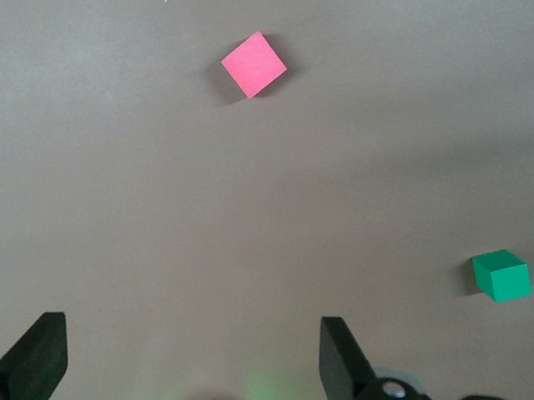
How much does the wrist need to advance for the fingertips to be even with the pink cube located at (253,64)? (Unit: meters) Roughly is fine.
~0.39 m.
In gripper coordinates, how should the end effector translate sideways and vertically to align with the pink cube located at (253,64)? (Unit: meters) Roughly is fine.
Right 0.05 m and up 0.17 m.
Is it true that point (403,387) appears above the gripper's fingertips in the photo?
No.
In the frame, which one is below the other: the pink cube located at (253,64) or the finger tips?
The finger tips.
